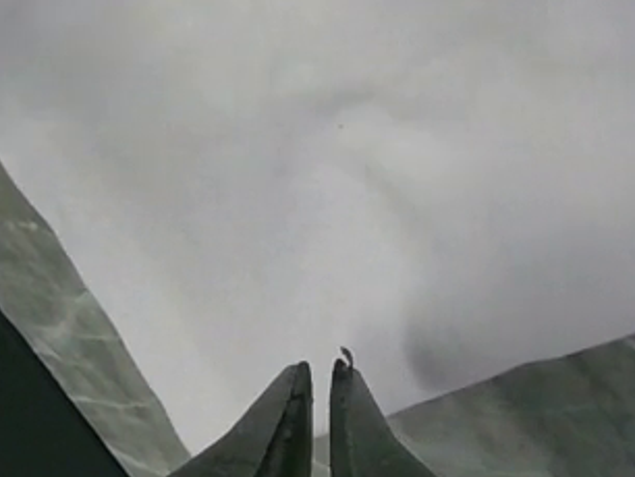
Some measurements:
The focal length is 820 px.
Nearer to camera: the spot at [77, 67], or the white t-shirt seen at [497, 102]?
white t-shirt seen at [497, 102]
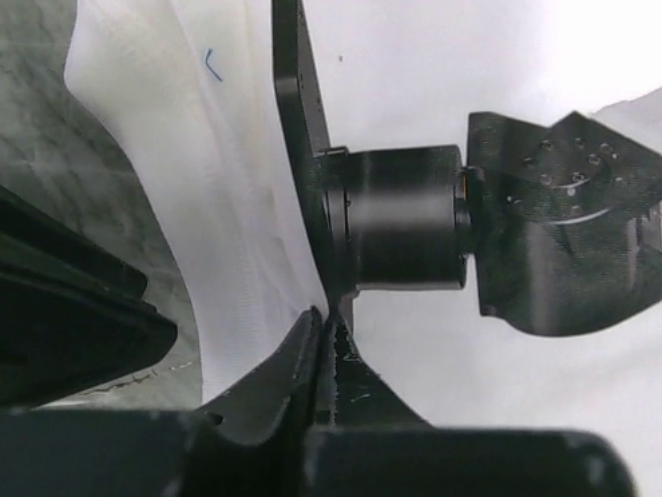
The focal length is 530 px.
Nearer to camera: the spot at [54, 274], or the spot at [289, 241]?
spot at [54, 274]
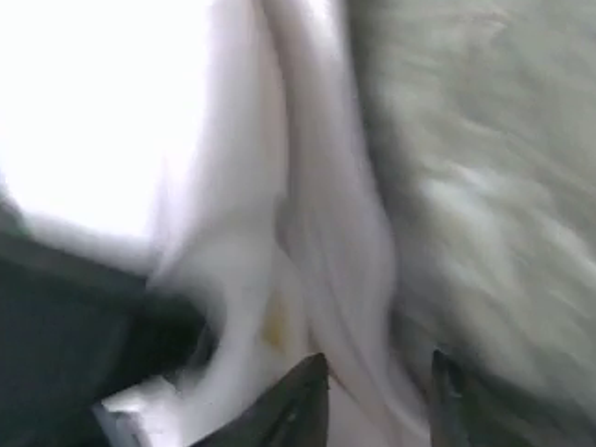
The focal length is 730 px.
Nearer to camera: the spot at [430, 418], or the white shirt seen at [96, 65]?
spot at [430, 418]
